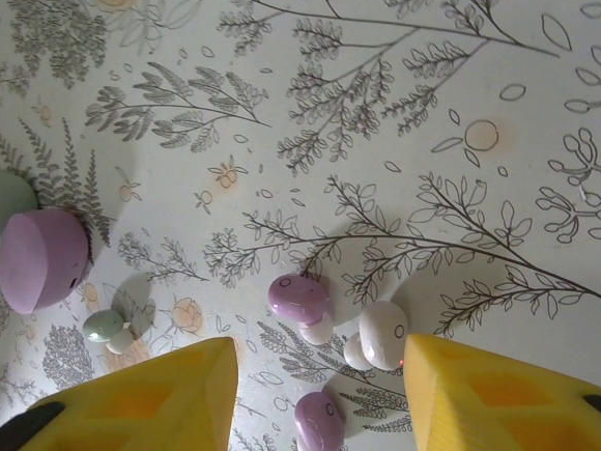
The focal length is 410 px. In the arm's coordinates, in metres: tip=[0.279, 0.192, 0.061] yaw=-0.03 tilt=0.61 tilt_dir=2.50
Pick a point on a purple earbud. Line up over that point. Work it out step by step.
Purple earbud: at (298, 298)
Where the gripper would land: (384, 300)
Offset right in the picture ≈ -0.028 m
Offset up in the picture ≈ -0.002 m
Picture right, in the arm's axes = (cos(yaw), sin(yaw)) = (cos(-0.03), sin(-0.03)) = (1.000, -0.030)
Picture up, in the arm's axes = (-sin(yaw), cos(yaw)) = (0.030, 1.000)
Move = offset right · picture right + offset up · picture up = -0.028 · (1.000, -0.030) + (-0.002) · (0.030, 1.000) = (-0.028, -0.001) m
New position = tip + move = (0.279, 0.192) + (-0.028, -0.001) = (0.251, 0.191) m
Distance to move = √((-0.028)² + (-0.001)²) = 0.028 m
Lined up already (within 0.02 m)? 0.028 ≥ 0.02, so no
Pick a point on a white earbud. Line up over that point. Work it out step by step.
White earbud: at (383, 332)
Where the gripper would land: (384, 300)
Offset right in the picture ≈ 0.002 m
Offset up in the picture ≈ -0.009 m
Picture right, in the arm's axes = (cos(yaw), sin(yaw)) = (cos(-0.03), sin(-0.03)) = (1.000, -0.030)
Picture up, in the arm's axes = (-sin(yaw), cos(yaw)) = (0.030, 1.000)
Move = offset right · picture right + offset up · picture up = 0.002 · (1.000, -0.030) + (-0.009) · (0.030, 1.000) = (0.002, -0.009) m
New position = tip + move = (0.279, 0.192) + (0.002, -0.009) = (0.281, 0.183) m
Distance to move = √(0.002² + (-0.009)²) = 0.009 m
Lined up already (within 0.02 m)? 0.009 < 0.02, so yes
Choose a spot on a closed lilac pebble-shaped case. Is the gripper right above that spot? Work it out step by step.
Closed lilac pebble-shaped case: at (41, 259)
Where the gripper would land: (384, 300)
Offset right in the picture ≈ -0.164 m
Offset up in the picture ≈ 0.000 m
Picture right, in the arm's axes = (cos(yaw), sin(yaw)) = (cos(-0.03), sin(-0.03)) = (1.000, -0.030)
Picture up, in the arm's axes = (-sin(yaw), cos(yaw)) = (0.030, 1.000)
Move = offset right · picture right + offset up · picture up = -0.164 · (1.000, -0.030) + 0.000 · (0.030, 1.000) = (-0.164, 0.005) m
New position = tip + move = (0.279, 0.192) + (-0.164, 0.005) = (0.115, 0.197) m
Distance to move = √((-0.164)² + 0.005²) = 0.164 m
Lined up (within 0.02 m)? 0.164 ≥ 0.02, so no
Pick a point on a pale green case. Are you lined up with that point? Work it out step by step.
Pale green case: at (0, 204)
Where the gripper would land: (384, 300)
Offset right in the picture ≈ -0.206 m
Offset up in the picture ≈ 0.024 m
Picture right, in the arm's axes = (cos(yaw), sin(yaw)) = (cos(-0.03), sin(-0.03)) = (1.000, -0.030)
Picture up, in the arm's axes = (-sin(yaw), cos(yaw)) = (0.030, 1.000)
Move = offset right · picture right + offset up · picture up = -0.206 · (1.000, -0.030) + 0.024 · (0.030, 1.000) = (-0.205, 0.030) m
New position = tip + move = (0.279, 0.192) + (-0.205, 0.030) = (0.074, 0.222) m
Distance to move = √((-0.205)² + 0.030²) = 0.207 m
Lined up (within 0.02 m)? 0.207 ≥ 0.02, so no
